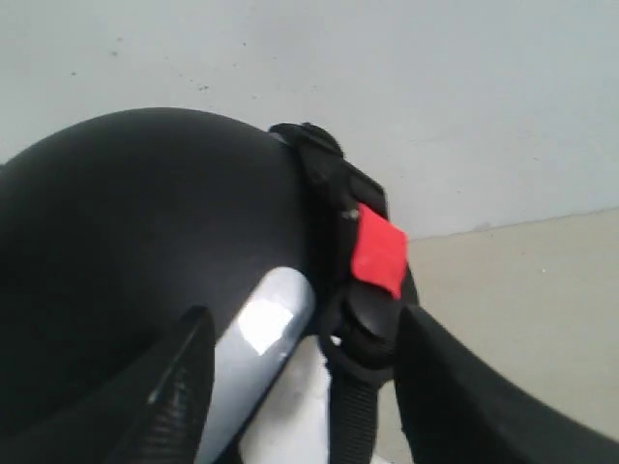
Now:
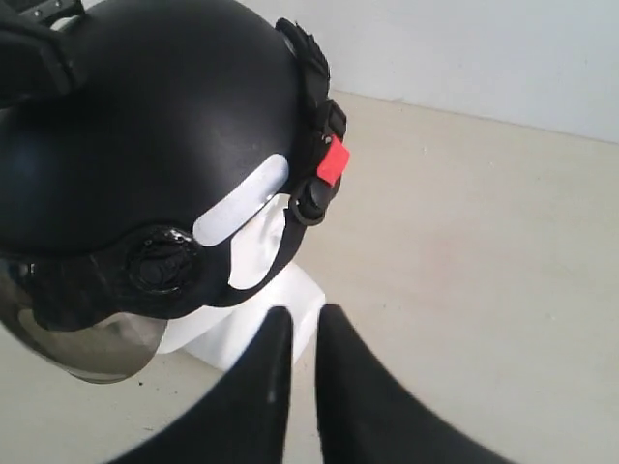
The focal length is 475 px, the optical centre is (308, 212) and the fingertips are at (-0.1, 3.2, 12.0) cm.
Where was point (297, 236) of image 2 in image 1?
[365, 409]
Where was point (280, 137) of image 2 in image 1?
[286, 242]
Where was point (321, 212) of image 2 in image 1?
[391, 347]
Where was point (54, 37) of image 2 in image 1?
out of view
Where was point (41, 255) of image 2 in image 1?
out of view
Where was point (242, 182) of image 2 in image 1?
[233, 320]
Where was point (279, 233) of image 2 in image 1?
[324, 410]
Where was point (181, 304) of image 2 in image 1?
out of view
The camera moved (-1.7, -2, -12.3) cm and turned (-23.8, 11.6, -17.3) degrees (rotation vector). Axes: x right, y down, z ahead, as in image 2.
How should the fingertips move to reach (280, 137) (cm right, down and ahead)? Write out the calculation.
Match in image 1: (286, 242)
Lens distortion: small
Corrected for the turn = (286, 242) rotated by (23.8, -11.6, 17.3) degrees = (206, 13)
Disparity in y = 13 - 137 = -124 px
Pixels from centre = 13 - 212 = -199 px
Depth = (focal length × move down - pixels from centre × move ahead) / disparity = (475 × (-2) - (-199) × (-12.3)) / (-124) = (-950 - 2447.7) / (-124) = -3397.7 / (-124) = 27.4 cm
Right of the camera = (x - centre x) × depth / focal length = (280 - 308) × 27.4 / 475 = -1.6 cm
Down from the camera = (y - centre y) × depth / focal length = (137 - 212) × 27.4 / 475 = -4.3 cm
Offset = (right, down, depth) - fingertips = (-1.6, -4.3, 27.4) - (-0.1, 3.2, 12.0) = (-1.5, -7.5, 15.4) cm
Between the fingers? no
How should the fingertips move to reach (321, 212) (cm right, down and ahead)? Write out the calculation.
Match in image 1: (391, 347)
Lens distortion: small
Corrected for the turn = (391, 347) rotated by (23.8, -11.6, 17.3) degrees = (280, 151)
Disparity in y = 151 - 212 = -61 px
Pixels from centre = 151 - 212 = -61 px
Depth = (focal length × move down - pixels from centre × move ahead) / disparity = (475 × (-2) - (-61) × (-12.3)) / (-61) = (-950 - 750.3) / (-61) = -1700.3 / (-61) = 27.9 cm
Right of the camera = (x - centre x) × depth / focal length = (321 - 308) × 27.9 / 475 = 0.8 cm
Down from the camera = (y - centre y) × depth / focal length = (212 - 212) × 27.9 / 475 = 0.0 cm
Offset = (right, down, depth) - fingertips = (0.8, 0.0, 27.9) - (-0.1, 3.2, 12.0) = (0.9, -3.2, 15.9) cm
Between the fingers? no
